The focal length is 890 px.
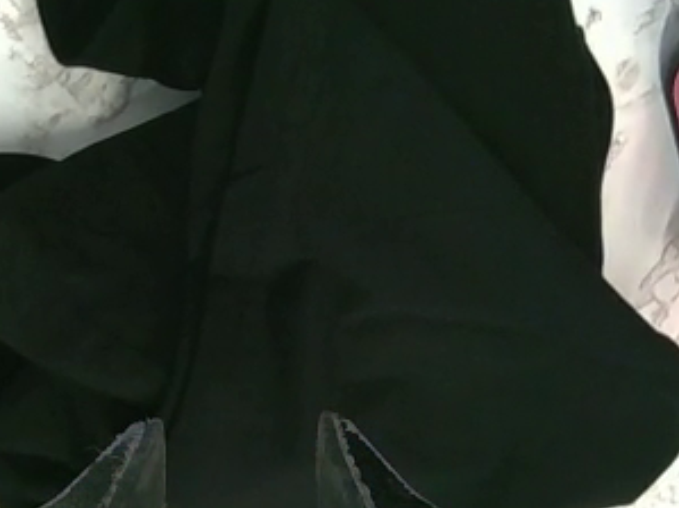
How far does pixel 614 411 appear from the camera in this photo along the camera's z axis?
347 millimetres

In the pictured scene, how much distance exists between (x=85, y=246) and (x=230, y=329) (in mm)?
53

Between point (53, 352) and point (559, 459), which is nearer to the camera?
point (53, 352)

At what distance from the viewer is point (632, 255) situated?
428 millimetres

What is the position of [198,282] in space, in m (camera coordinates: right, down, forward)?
(-0.046, 0.009, 0.287)

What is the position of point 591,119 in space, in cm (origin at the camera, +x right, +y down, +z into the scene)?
(9.0, -4.8, 33.7)

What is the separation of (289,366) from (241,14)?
0.368ft

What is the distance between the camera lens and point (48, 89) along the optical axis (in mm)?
287

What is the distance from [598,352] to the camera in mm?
330

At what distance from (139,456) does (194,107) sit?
178mm

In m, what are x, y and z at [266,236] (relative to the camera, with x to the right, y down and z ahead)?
(-0.023, -0.005, 0.278)

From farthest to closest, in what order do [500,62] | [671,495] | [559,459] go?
[671,495] > [559,459] > [500,62]

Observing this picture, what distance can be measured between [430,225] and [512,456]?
12.1cm

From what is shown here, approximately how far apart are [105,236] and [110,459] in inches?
6.49

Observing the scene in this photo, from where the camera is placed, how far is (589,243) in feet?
1.129

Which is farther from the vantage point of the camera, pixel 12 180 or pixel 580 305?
pixel 580 305

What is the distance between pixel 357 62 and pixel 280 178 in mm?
39

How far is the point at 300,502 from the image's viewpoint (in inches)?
12.36

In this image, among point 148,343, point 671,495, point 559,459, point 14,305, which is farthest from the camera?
point 671,495

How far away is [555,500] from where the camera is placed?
367mm

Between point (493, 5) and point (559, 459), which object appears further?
point (559, 459)

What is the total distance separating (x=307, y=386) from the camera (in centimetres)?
29.4

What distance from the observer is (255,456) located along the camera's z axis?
290 millimetres
